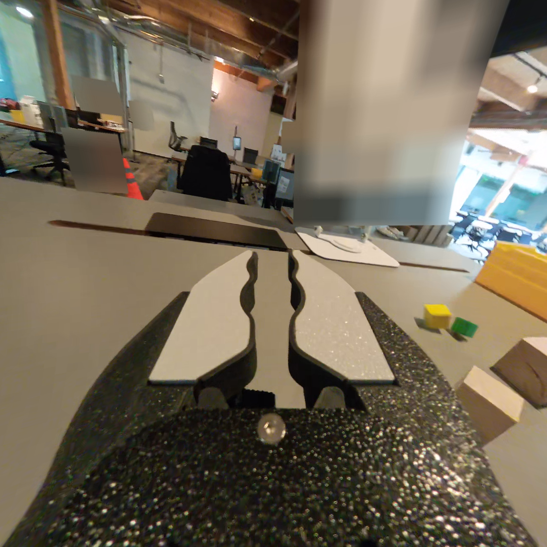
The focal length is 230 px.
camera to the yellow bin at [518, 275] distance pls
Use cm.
49.8 cm or so.

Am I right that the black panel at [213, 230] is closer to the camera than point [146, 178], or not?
yes

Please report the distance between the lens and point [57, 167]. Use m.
It's 3.424 m away.

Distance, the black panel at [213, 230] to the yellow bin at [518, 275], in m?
About 0.655 m, straight-line.

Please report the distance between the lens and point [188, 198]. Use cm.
208.3 cm from the camera.

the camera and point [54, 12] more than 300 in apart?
no

